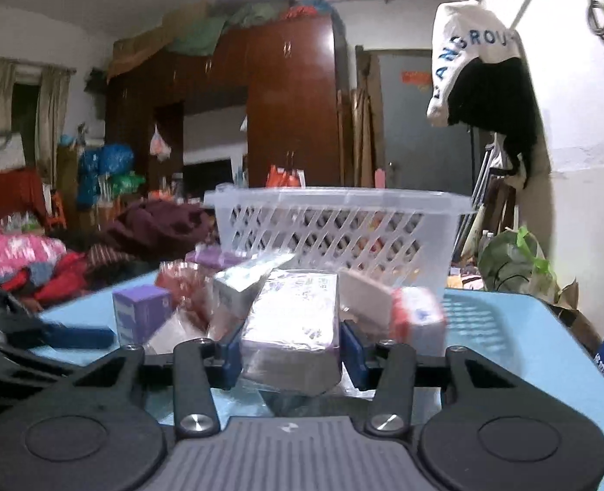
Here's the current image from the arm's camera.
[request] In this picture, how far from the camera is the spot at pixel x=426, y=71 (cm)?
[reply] It's about 231.3 cm away.
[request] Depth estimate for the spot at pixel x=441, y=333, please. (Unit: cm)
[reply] It's roughly 14.8 cm from the lens.
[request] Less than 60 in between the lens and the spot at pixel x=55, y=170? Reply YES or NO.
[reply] NO
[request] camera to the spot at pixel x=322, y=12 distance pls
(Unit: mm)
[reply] It's about 2220 mm away.
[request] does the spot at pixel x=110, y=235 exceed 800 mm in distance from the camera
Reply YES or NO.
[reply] YES
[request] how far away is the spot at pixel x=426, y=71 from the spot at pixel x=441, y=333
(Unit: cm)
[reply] The distance is about 281.7 cm.
